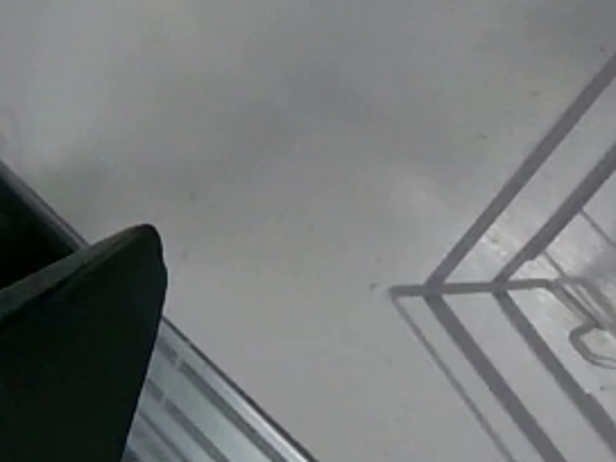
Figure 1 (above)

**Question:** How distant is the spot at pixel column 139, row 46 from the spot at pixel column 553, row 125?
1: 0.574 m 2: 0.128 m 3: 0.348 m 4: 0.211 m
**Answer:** 3: 0.348 m

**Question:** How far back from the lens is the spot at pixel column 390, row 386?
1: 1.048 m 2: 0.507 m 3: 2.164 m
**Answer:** 2: 0.507 m

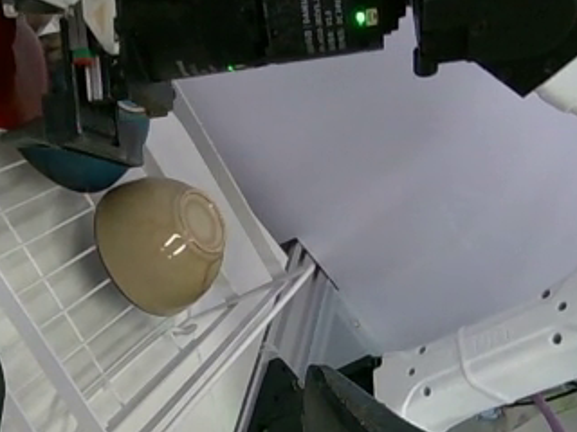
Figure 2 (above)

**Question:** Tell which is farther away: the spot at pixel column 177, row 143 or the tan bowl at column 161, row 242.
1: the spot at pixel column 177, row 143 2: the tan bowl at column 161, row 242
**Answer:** 1: the spot at pixel column 177, row 143

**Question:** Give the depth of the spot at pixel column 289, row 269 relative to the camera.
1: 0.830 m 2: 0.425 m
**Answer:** 1: 0.830 m

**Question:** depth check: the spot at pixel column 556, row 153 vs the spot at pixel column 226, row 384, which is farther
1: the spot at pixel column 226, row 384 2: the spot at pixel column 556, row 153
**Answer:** 2: the spot at pixel column 556, row 153

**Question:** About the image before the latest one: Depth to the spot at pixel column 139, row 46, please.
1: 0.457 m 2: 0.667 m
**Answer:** 2: 0.667 m

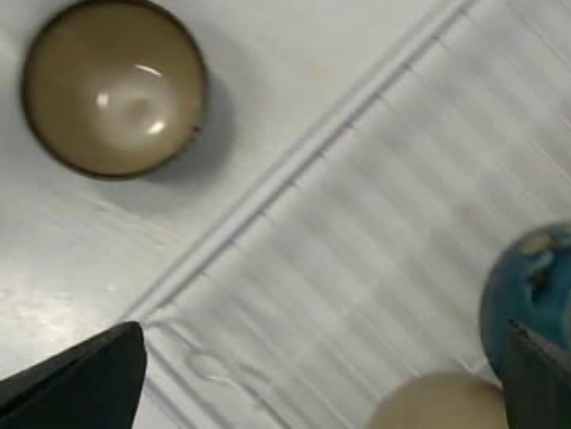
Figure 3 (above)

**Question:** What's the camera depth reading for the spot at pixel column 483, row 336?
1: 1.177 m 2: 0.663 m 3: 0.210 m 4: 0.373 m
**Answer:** 4: 0.373 m

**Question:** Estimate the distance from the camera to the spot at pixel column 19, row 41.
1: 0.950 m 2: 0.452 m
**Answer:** 2: 0.452 m

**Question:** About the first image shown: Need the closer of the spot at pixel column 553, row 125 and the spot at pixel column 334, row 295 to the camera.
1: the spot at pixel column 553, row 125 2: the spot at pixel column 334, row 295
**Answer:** 1: the spot at pixel column 553, row 125

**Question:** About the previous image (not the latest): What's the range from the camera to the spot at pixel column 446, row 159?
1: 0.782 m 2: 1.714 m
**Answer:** 1: 0.782 m

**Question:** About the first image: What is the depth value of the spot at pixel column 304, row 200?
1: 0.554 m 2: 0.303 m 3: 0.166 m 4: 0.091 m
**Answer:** 1: 0.554 m

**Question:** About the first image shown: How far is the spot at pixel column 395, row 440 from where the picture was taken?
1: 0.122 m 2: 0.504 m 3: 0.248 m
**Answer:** 2: 0.504 m

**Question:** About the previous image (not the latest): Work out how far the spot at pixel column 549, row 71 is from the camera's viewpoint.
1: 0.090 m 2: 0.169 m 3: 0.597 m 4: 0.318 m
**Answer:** 4: 0.318 m

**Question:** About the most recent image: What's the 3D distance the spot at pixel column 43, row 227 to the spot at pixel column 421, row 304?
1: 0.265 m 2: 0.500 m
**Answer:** 1: 0.265 m

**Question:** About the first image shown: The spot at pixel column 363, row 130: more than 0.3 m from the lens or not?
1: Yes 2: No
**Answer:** 1: Yes

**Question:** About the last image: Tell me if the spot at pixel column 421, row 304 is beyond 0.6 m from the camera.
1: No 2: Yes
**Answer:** 1: No

